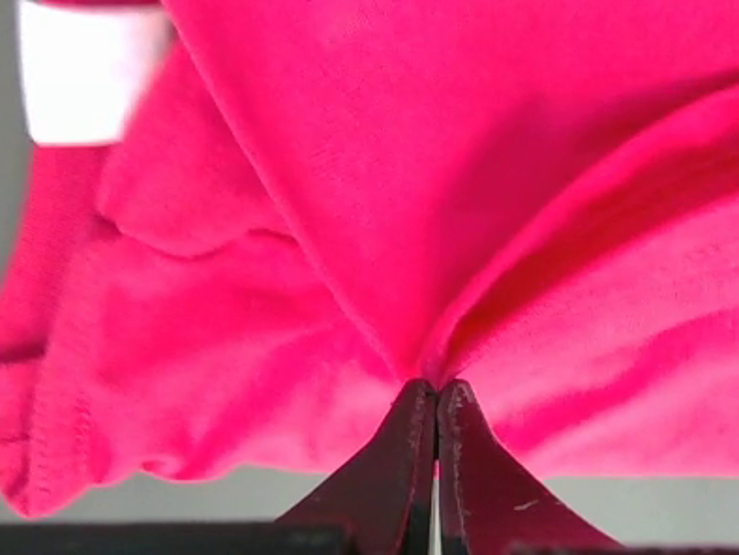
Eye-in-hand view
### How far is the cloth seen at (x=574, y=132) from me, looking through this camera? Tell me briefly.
The estimated depth of the cloth seen at (x=574, y=132) from the camera is 14.9 cm.

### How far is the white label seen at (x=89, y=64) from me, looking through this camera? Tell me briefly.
The estimated depth of the white label seen at (x=89, y=64) from the camera is 13.9 cm.

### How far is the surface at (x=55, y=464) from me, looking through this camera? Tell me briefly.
The estimated depth of the surface at (x=55, y=464) from the camera is 17.5 cm.

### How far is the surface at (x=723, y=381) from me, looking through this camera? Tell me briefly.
The estimated depth of the surface at (x=723, y=381) from the camera is 18.8 cm.

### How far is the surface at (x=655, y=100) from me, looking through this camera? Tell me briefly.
The estimated depth of the surface at (x=655, y=100) from the camera is 14.4 cm.

